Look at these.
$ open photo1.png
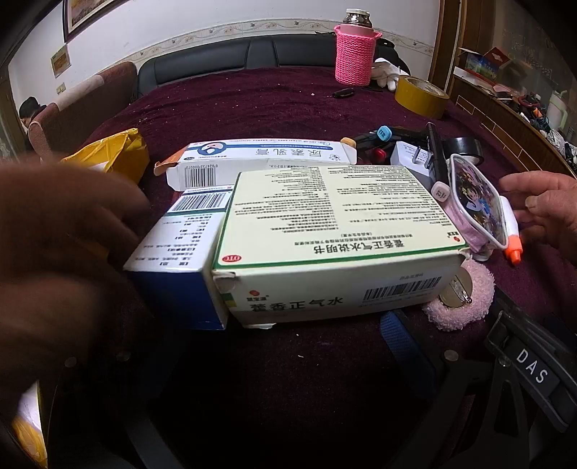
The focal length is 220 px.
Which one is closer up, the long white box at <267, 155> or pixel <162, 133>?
the long white box at <267, 155>
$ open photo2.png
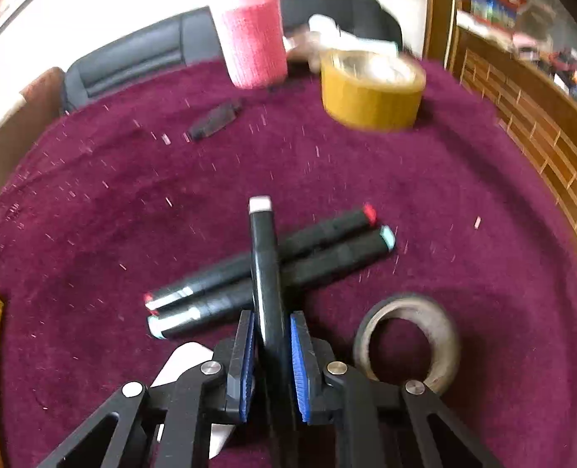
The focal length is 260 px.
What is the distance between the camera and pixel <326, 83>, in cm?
21.5 centimetres
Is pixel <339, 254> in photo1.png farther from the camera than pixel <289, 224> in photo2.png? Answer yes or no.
no
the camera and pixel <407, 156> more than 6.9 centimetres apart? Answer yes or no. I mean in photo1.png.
yes
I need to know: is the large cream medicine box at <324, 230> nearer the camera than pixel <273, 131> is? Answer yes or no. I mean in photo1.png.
yes
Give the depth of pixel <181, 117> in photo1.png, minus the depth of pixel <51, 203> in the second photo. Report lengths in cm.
8.1 centimetres
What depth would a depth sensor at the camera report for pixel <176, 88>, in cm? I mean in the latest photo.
31.6 centimetres
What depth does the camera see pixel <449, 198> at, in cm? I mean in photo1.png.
13.3 centimetres
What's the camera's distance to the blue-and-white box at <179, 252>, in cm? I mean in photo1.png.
7.9 centimetres
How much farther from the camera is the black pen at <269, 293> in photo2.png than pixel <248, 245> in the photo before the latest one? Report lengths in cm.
2.8 centimetres
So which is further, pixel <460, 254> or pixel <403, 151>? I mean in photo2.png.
pixel <403, 151>
